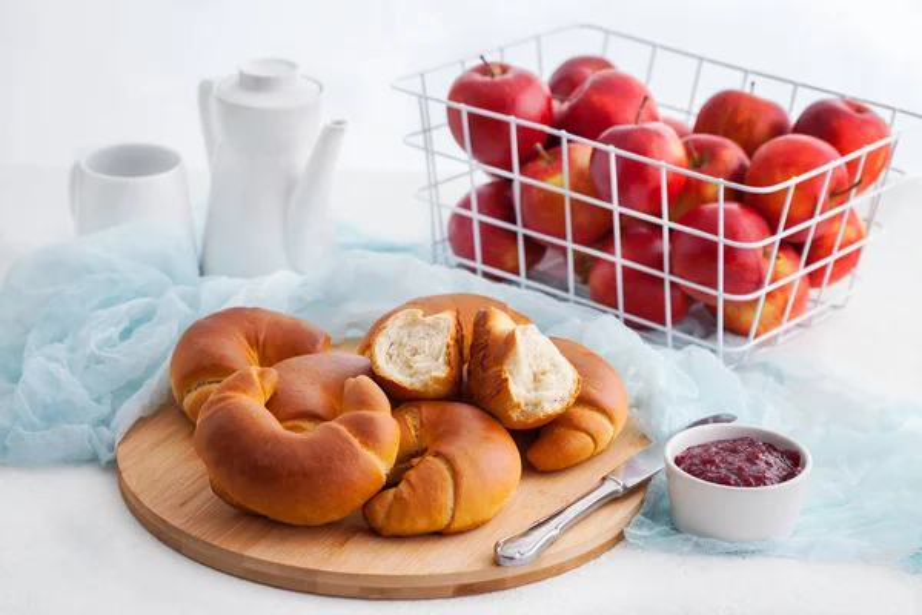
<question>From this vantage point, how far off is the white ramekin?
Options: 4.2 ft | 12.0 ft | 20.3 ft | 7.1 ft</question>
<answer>4.2 ft</answer>
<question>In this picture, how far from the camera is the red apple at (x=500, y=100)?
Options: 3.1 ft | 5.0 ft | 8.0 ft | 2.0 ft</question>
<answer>5.0 ft</answer>
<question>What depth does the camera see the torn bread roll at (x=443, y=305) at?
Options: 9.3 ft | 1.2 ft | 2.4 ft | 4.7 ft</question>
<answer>4.7 ft</answer>
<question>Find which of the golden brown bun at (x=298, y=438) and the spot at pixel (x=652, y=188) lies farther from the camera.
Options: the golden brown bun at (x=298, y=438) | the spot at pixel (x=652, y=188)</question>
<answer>the spot at pixel (x=652, y=188)</answer>
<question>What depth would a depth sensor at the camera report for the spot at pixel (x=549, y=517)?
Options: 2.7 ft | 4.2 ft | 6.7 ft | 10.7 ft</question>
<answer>4.2 ft</answer>
